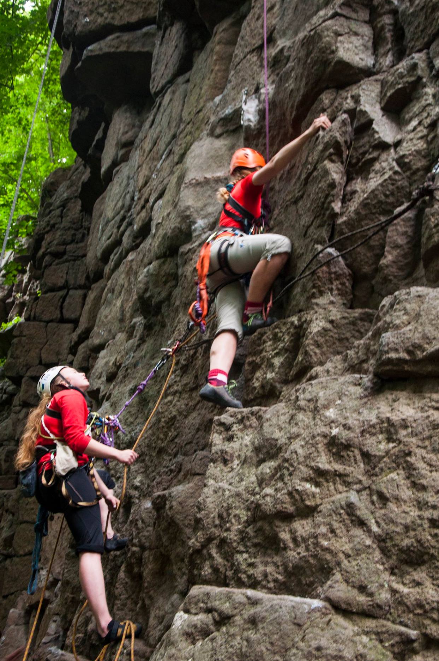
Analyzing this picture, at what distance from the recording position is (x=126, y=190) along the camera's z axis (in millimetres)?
10007

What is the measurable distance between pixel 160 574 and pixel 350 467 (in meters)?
1.83

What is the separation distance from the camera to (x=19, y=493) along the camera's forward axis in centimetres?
1050

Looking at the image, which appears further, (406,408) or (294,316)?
(294,316)

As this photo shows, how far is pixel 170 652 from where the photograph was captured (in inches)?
107

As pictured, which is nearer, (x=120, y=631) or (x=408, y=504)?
(x=408, y=504)

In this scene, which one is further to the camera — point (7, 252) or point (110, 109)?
point (7, 252)

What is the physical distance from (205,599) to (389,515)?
0.97 meters

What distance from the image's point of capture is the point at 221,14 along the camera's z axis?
7979 millimetres

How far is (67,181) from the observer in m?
15.2

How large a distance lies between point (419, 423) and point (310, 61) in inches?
135

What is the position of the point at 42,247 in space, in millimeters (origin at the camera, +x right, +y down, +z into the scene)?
(-4042, -1885, 14120)

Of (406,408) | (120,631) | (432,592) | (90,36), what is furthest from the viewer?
(90,36)

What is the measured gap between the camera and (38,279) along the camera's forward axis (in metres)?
14.2

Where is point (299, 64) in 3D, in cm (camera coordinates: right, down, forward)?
(66, -219, 510)

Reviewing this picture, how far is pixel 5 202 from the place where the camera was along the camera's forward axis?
61.8 feet

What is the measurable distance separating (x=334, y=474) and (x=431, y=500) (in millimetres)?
477

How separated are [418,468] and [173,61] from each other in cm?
816

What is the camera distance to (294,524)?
2.73 meters

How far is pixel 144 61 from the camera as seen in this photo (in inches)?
431

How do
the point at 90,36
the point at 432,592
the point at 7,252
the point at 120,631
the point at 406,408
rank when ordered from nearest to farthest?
the point at 432,592
the point at 406,408
the point at 120,631
the point at 90,36
the point at 7,252

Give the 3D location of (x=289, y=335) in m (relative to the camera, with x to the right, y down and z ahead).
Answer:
(0.44, 0.03, 3.87)

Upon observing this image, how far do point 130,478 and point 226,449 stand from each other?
187 centimetres
